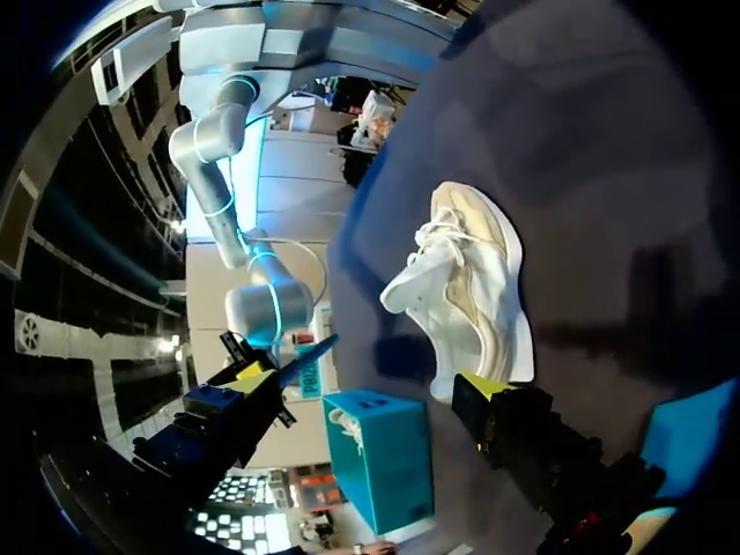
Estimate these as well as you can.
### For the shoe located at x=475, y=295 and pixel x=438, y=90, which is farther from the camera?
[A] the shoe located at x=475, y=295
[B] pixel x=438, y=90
[B] pixel x=438, y=90

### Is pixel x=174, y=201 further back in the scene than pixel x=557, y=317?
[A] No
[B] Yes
[B] Yes

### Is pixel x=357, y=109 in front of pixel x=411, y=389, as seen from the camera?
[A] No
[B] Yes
[A] No

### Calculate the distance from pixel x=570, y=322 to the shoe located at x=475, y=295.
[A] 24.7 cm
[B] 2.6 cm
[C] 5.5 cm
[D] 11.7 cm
[D] 11.7 cm

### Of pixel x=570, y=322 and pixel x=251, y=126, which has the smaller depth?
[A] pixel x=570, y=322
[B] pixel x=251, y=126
[A] pixel x=570, y=322

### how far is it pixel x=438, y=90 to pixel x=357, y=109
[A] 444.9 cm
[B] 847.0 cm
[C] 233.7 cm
[C] 233.7 cm

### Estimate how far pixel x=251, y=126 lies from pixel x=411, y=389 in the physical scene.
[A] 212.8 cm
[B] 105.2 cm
[A] 212.8 cm

